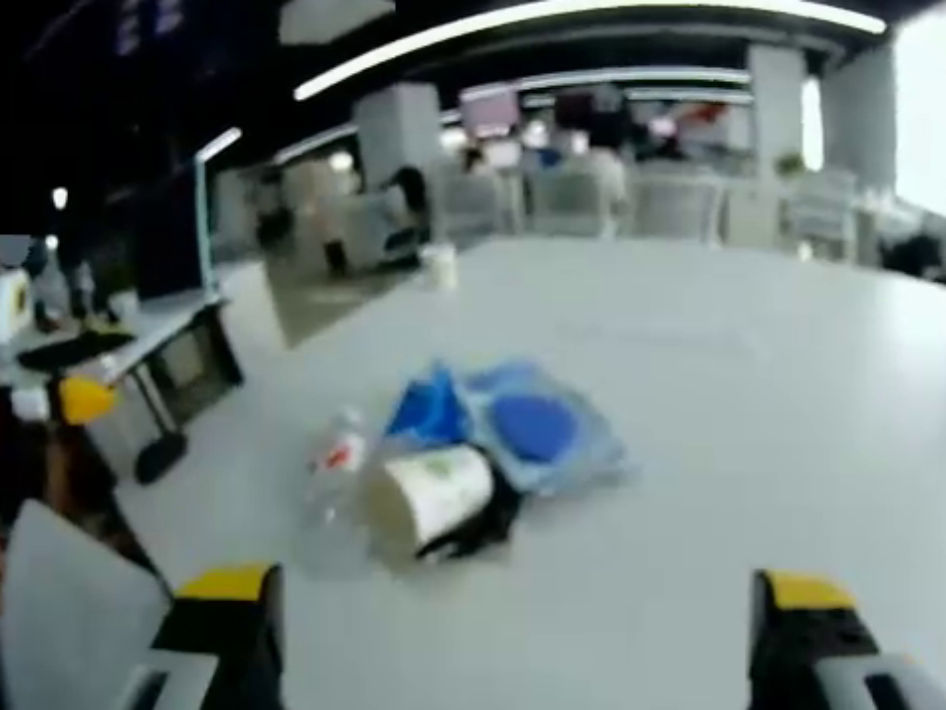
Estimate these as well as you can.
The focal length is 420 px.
The white paper cup at pixel <418, 496> or the long white strip at pixel <360, 60>, which one's closer?
the white paper cup
